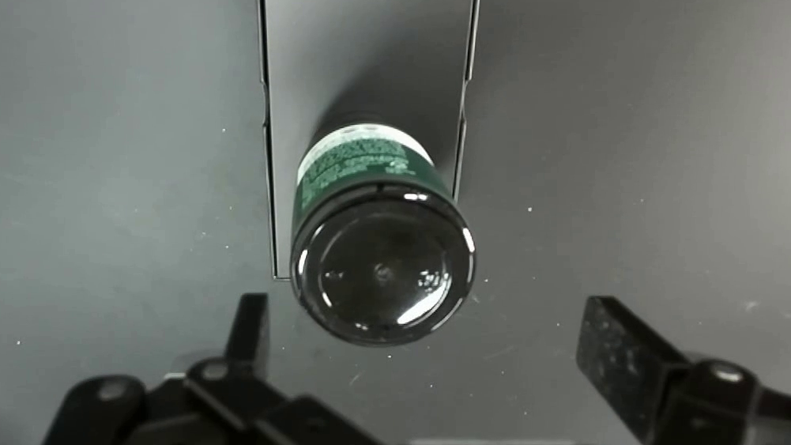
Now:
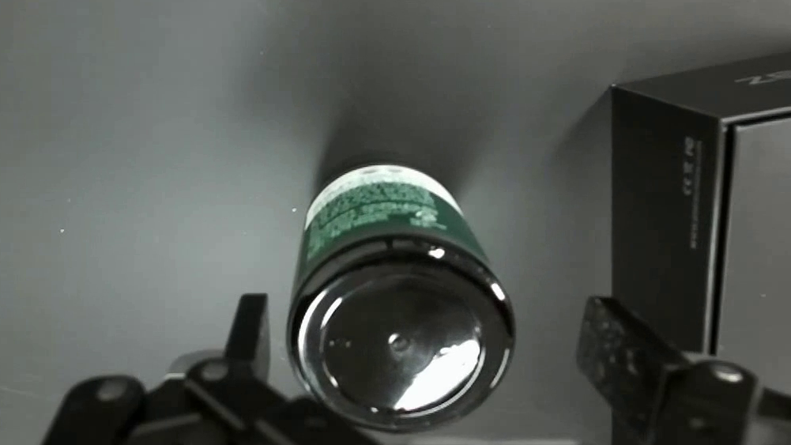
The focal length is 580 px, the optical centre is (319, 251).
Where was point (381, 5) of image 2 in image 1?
out of view
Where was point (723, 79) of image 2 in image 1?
out of view
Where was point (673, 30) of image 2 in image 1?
out of view
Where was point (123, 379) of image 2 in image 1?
on the gripper
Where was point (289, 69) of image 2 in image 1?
out of view
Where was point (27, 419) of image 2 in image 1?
out of view
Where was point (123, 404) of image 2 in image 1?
on the gripper
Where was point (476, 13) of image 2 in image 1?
out of view
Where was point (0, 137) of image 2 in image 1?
out of view
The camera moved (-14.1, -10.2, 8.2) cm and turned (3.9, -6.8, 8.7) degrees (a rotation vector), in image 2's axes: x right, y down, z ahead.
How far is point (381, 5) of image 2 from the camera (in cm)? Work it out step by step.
In image 1: out of view, so can't triangulate
Estimated depth ≈ 23.3 cm
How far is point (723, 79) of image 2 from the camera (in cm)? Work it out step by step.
In image 1: out of view, so can't triangulate
Estimated depth ≈ 21.6 cm
